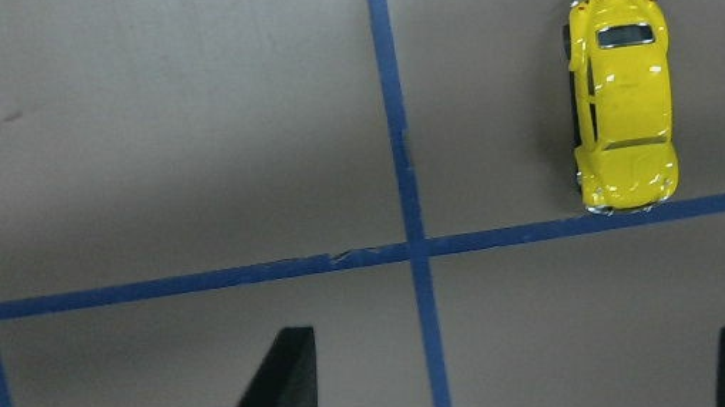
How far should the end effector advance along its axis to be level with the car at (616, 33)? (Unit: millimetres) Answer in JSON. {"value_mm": 154}
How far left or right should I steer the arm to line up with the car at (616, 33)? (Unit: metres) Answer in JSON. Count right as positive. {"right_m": 0.058}
